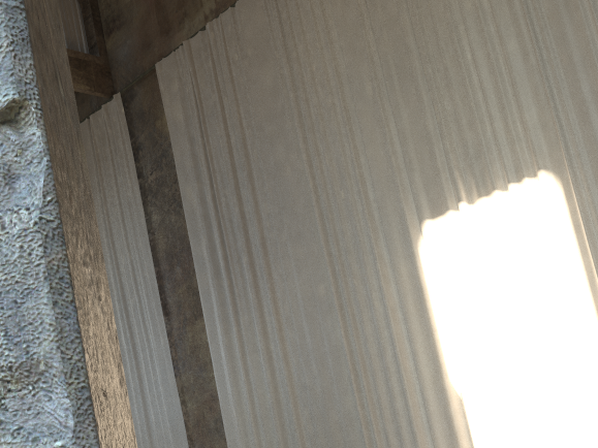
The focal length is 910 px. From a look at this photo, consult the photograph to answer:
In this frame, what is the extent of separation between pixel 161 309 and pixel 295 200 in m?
3.28

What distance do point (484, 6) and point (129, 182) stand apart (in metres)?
6.78

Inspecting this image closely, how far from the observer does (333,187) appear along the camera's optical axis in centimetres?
1223

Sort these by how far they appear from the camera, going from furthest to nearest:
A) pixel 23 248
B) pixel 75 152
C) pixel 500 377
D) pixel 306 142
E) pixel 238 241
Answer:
pixel 238 241, pixel 306 142, pixel 500 377, pixel 75 152, pixel 23 248

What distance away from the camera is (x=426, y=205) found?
11.2 metres

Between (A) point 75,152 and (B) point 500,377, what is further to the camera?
(B) point 500,377

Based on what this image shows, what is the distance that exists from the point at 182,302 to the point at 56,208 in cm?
1360

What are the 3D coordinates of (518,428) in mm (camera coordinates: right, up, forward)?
(2471, -2293, 10043)

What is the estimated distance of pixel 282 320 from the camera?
12.7 meters

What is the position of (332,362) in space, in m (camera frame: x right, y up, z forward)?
(0.44, -1.85, 12.01)

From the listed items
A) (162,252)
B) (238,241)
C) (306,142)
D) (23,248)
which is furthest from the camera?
(162,252)

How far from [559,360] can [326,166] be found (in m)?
4.16

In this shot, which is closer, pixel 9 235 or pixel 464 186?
pixel 9 235

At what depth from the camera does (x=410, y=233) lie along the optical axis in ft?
37.2

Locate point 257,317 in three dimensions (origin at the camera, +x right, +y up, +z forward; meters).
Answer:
(-0.59, -1.34, 12.95)

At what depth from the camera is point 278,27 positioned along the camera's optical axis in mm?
13158

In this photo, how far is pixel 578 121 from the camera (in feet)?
33.0

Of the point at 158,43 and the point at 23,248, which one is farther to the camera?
the point at 158,43

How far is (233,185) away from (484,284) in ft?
14.6

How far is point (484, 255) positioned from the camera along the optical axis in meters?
10.7

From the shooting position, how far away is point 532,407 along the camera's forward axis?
395 inches

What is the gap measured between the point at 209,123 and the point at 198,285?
2453 millimetres

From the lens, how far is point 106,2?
16.3 meters
